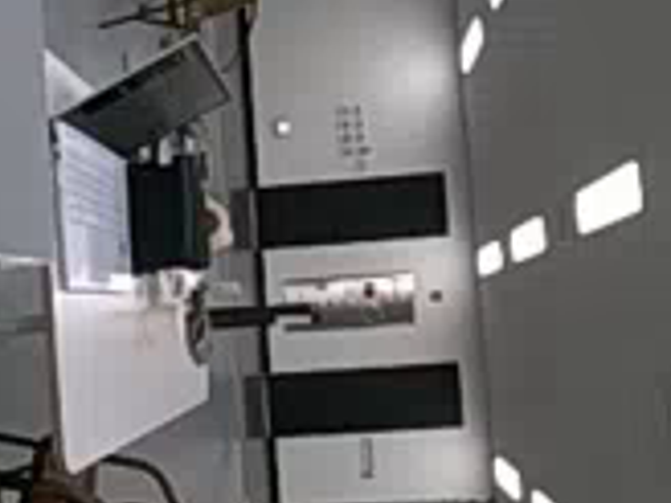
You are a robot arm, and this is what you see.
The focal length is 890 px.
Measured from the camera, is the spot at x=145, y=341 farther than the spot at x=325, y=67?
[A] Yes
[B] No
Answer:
B
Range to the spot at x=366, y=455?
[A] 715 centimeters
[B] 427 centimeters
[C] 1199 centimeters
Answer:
A
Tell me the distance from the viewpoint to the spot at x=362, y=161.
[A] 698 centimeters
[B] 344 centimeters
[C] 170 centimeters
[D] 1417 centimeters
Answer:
A
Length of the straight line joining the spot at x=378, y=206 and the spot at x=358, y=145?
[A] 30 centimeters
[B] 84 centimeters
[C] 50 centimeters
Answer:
C
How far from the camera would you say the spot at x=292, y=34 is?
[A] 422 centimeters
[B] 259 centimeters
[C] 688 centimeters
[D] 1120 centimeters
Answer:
C
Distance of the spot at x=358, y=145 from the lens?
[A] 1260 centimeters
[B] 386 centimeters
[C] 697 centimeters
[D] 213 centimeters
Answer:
C
